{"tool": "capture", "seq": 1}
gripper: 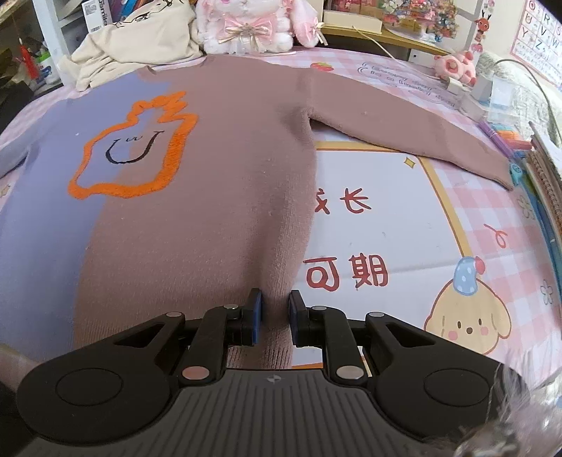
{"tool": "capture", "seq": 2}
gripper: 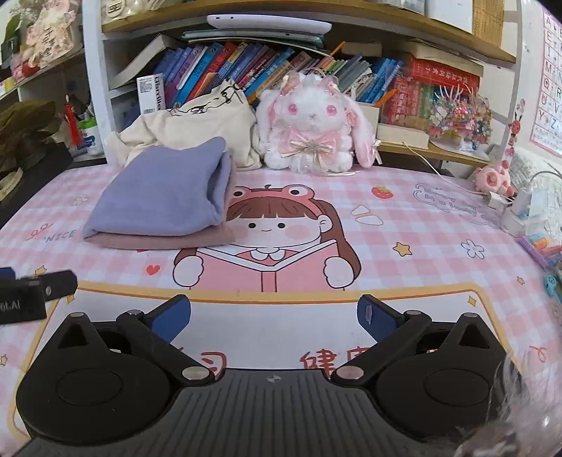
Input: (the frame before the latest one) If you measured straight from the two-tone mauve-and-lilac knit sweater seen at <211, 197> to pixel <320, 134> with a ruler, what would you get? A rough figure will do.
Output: 141 mm.
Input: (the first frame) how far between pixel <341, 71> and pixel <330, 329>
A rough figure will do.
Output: 403 mm.
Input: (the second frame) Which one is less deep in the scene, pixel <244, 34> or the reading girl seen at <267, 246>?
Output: The reading girl seen at <267, 246>.
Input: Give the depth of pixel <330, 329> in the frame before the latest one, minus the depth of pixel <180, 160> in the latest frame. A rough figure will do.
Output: -292 mm.
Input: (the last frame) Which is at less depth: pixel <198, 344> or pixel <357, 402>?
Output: Pixel <357, 402>.
